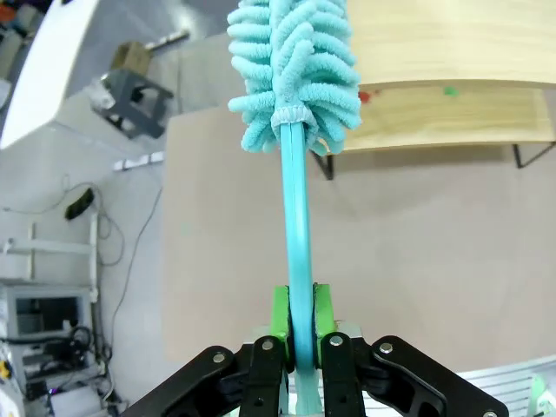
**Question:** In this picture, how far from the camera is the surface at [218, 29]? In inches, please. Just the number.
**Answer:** 74.3

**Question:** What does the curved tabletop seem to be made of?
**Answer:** It seems to be made of light wood.

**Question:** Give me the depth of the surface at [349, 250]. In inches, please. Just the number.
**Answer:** 23.0

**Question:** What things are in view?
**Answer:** Duster, gripper, wooden table, stool, cables, equipment, floor

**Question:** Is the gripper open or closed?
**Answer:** Closed around a handle

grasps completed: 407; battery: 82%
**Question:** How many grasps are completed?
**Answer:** 407 grasps have been completed.

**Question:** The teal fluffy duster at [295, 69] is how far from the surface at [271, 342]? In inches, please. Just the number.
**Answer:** 3.9

